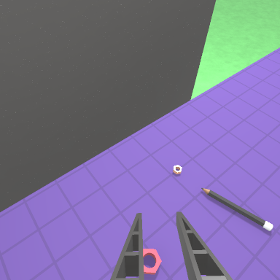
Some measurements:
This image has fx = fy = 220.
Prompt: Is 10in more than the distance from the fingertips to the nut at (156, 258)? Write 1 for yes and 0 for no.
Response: 1

